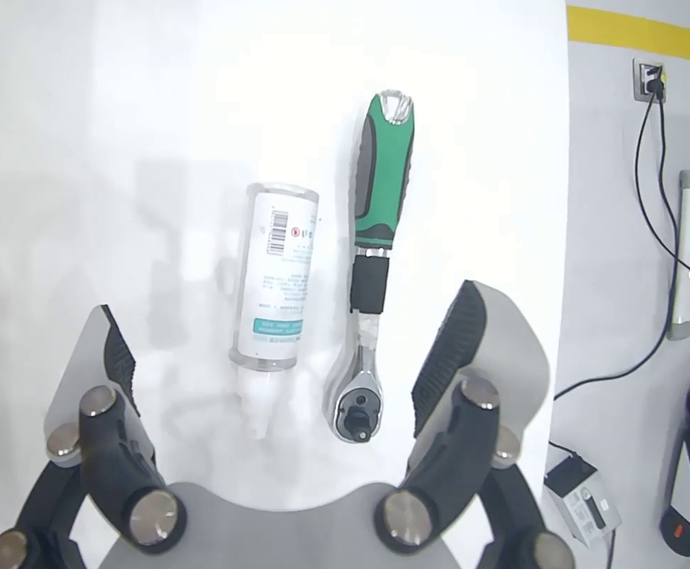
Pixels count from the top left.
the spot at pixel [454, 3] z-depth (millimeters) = 210
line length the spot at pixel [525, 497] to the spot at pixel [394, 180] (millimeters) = 146
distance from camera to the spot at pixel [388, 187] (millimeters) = 187
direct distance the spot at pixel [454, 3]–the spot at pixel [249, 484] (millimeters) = 334
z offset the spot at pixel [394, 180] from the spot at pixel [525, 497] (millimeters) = 103
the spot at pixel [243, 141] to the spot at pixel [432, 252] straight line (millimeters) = 135
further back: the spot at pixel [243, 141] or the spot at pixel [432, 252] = spot at pixel [432, 252]
